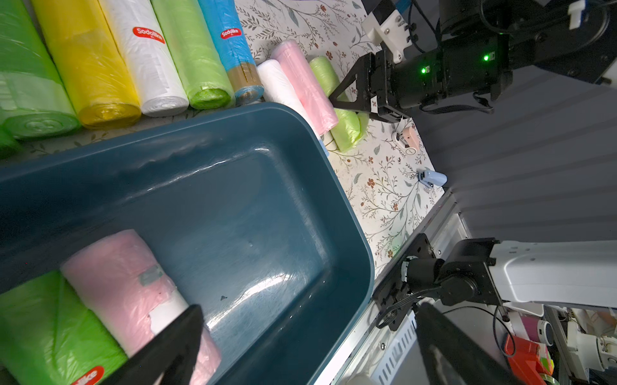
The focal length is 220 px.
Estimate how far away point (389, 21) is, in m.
0.285
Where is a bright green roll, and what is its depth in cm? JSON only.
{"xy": [348, 131], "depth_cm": 34.8}
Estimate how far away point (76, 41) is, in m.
0.181
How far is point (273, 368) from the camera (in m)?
0.224
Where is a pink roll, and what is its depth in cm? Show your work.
Position in the image: (288, 54)
Edge pixels: (295, 92), (316, 79)
Size in the image = sqrt((316 - 295)**2 + (92 - 79)**2) = 25 px
Actual size ~ 3.7 cm
Distance from the camera = focal length * actual size / size in the image = 220 * 3.7 / 25 = 32.6 cm
